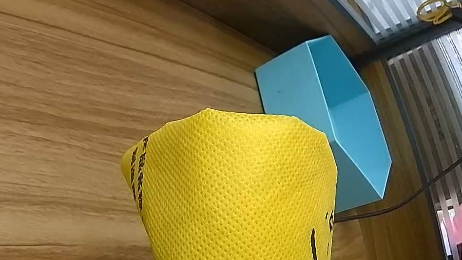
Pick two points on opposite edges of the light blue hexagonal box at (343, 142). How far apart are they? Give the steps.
Actual size ≈ 23.8 cm
Edge pixels: (284, 52), (381, 198)
Size in the image = √((381 - 284)² + (198 - 52)²) = 175 px
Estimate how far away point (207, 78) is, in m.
0.409
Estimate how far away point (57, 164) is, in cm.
23.3
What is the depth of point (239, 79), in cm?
46.2
